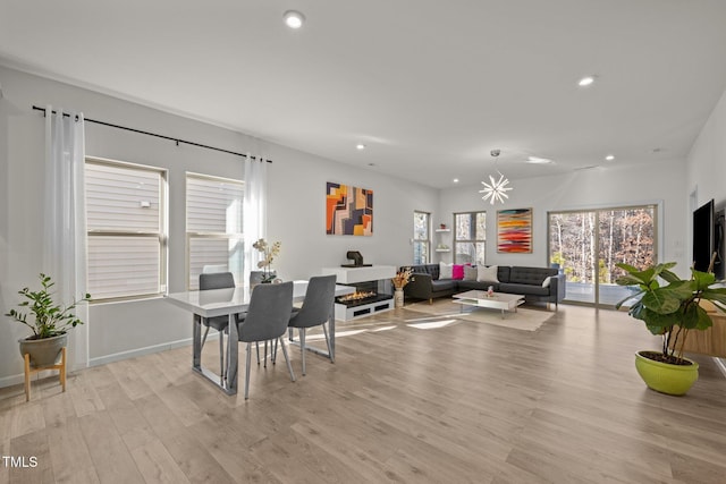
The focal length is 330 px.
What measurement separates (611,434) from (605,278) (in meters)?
5.37

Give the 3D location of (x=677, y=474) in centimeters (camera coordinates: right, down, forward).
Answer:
(170, 126, 176)

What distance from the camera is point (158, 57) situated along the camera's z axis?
2.71 m

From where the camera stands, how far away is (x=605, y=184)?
641 centimetres

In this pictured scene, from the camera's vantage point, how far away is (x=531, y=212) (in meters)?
7.29

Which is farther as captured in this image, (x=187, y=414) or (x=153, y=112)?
(x=153, y=112)

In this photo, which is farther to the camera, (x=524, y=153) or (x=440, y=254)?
(x=440, y=254)

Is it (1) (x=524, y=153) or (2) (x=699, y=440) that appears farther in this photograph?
(1) (x=524, y=153)

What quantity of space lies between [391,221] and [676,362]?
5.16 metres

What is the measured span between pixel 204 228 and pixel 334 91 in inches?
94.7

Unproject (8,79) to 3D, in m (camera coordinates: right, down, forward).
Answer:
(-3.16, -1.44, 2.91)

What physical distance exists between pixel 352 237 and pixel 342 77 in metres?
3.62

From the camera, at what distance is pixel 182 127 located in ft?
13.1

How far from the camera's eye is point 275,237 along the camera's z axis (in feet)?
16.2

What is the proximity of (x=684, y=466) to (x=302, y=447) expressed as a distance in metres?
2.18

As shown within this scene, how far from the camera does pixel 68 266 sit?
10.3ft

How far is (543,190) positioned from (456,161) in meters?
2.54

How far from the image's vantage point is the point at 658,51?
2561 millimetres

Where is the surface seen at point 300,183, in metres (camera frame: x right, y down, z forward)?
(-1.03, -0.96, 5.33)

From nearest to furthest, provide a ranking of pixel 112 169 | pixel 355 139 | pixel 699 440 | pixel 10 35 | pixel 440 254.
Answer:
pixel 699 440 < pixel 10 35 < pixel 112 169 < pixel 355 139 < pixel 440 254

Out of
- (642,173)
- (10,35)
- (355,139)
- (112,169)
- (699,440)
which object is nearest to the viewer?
(699,440)

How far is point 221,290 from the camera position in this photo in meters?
3.49

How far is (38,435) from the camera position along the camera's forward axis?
213 cm
